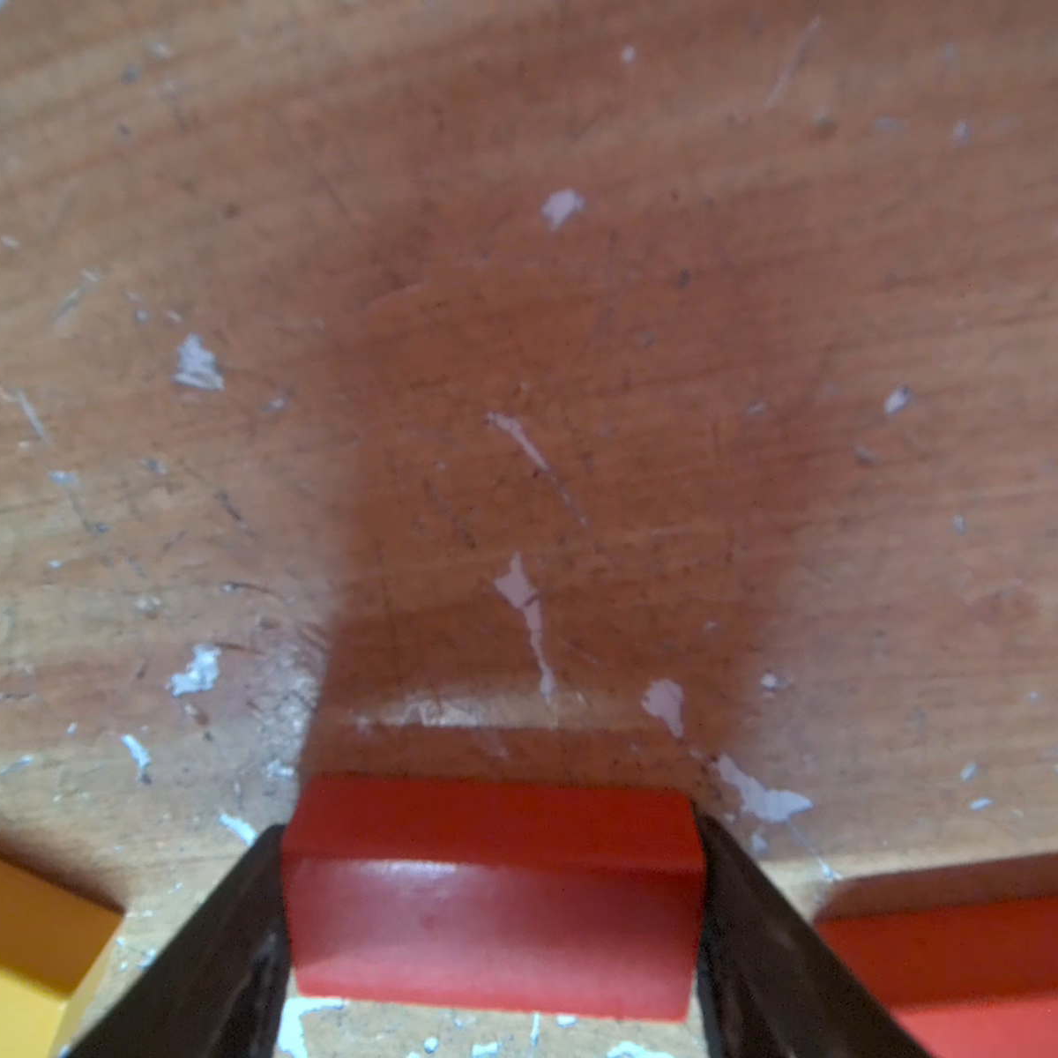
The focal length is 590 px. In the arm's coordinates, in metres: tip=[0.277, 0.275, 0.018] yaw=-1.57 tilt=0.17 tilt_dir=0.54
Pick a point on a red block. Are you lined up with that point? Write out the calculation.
Red block: at (465, 894)
Going straight down, the gripper lands at: (495, 856)
Error right in the picture ≈ -0.004 m
Error up in the picture ≈ 0.005 m, ignoring height (the point only appears below the landing spot because of the viewpoint)
Picture right, in the arm's axes = (cos(yaw), sin(yaw)) = (cos(-1.57), sin(-1.57)) = (0.001, -1.000)
Picture up, in the arm's axes = (-sin(yaw), cos(yaw)) = (1.000, 0.001)
Move = error right × picture right + error up × picture up = -0.004 × (0.001, -1.000) + 0.005 × (1.000, 0.001) = (0.005, 0.004) m
Goal = tip + move = (0.277, 0.275) + (0.005, 0.004) = (0.282, 0.279) m
Length of the move = √(0.005² + 0.004²) = 0.006 m
Lined up (within 0.02 m)? 0.006 < 0.02, so yes
